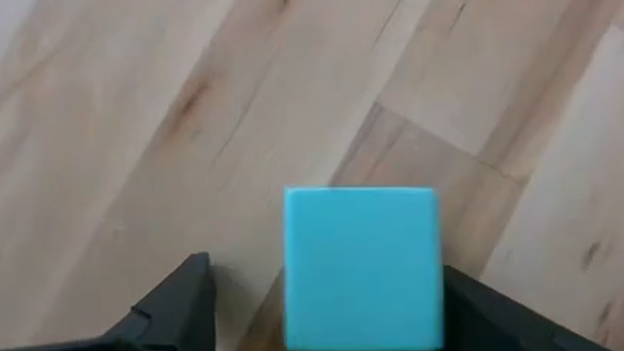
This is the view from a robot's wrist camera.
greater camera distance (the point at (459, 15), the light teal cube at (362, 267)): the point at (459, 15)
measured distance the light teal cube at (362, 267) to the point at (245, 29): 2.7 in
distance the point at (508, 58) to the point at (211, 224): 3.3 in
the point at (508, 58) depth (from camera): 4.7 in
